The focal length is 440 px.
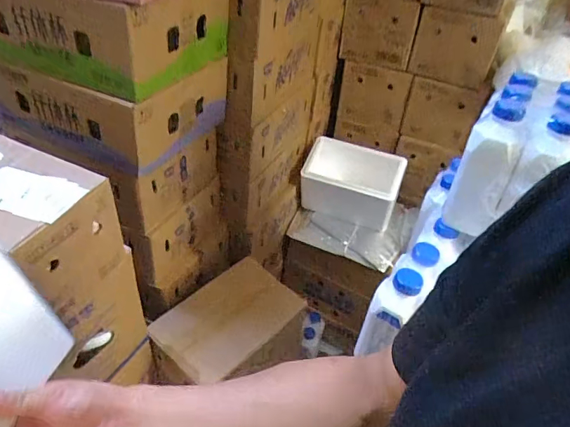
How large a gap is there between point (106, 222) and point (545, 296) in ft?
2.08

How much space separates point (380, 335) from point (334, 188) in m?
0.67

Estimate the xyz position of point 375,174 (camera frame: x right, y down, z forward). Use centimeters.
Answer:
(26.7, -11.6, 132.0)

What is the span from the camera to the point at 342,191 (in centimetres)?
128.5

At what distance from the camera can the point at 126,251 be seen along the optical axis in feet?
2.60

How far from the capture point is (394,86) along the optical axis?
52.67 inches

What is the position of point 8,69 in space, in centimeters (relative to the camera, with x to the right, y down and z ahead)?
(-54.4, -28.3, 85.6)

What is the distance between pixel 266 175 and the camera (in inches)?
47.41

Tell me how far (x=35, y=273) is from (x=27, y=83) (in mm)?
440

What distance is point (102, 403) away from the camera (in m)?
0.38

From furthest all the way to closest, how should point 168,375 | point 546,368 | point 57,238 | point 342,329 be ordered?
point 342,329 > point 168,375 > point 57,238 > point 546,368

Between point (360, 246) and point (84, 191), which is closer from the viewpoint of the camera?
point (84, 191)

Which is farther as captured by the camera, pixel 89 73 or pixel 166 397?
pixel 89 73

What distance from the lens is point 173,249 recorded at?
3.367 feet

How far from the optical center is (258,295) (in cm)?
112.6

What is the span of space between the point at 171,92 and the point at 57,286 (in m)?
0.42

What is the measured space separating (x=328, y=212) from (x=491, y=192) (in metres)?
0.72

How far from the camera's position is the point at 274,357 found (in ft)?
4.57

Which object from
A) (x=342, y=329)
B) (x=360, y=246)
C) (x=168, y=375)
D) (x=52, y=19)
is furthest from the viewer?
(x=342, y=329)

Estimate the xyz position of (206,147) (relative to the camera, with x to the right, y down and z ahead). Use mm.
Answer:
(-186, -155, 1036)

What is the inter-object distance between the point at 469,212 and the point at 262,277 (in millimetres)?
621

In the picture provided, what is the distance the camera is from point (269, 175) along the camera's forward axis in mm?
1211

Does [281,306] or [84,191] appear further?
[281,306]
